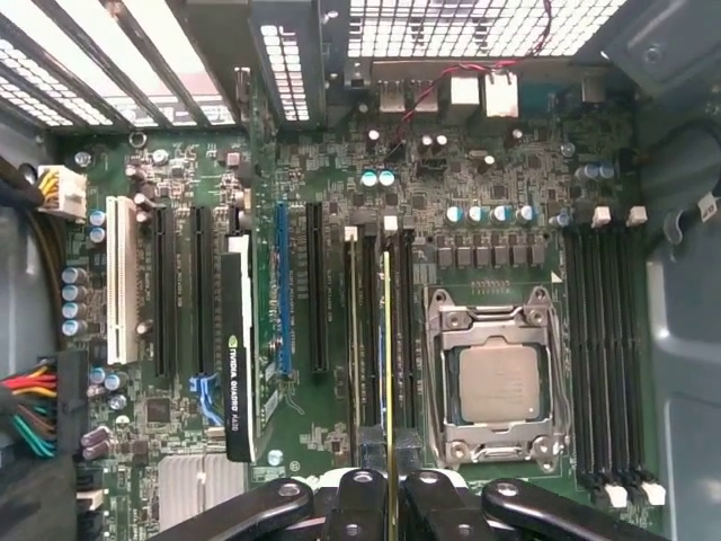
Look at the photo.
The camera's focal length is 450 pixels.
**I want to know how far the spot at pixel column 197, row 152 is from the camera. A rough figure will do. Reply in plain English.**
The z-distance from the camera to the spot at pixel column 197, row 152 is 25 cm.

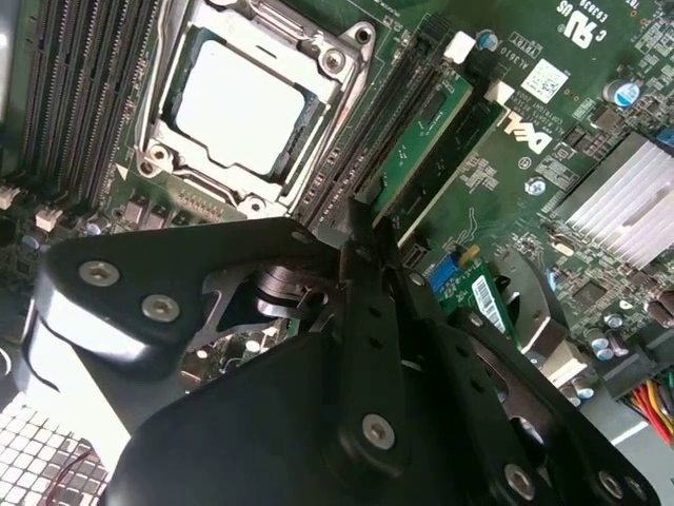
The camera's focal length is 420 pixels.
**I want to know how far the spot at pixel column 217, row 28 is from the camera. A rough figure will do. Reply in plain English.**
The z-distance from the camera to the spot at pixel column 217, row 28 is 15 cm.

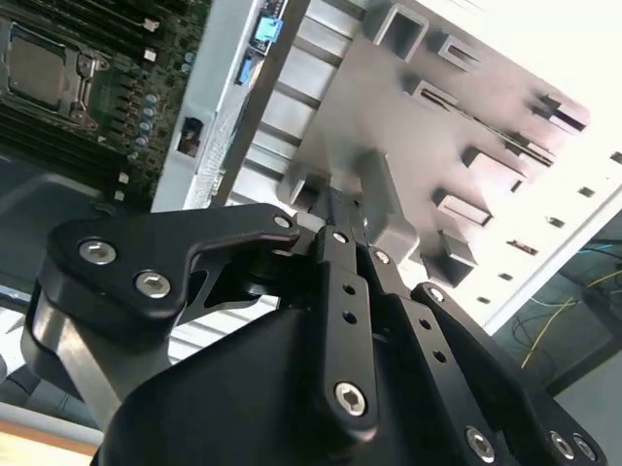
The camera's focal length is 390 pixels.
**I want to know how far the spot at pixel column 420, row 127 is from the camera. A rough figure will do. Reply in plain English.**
The z-distance from the camera to the spot at pixel column 420, row 127 is 34 cm.

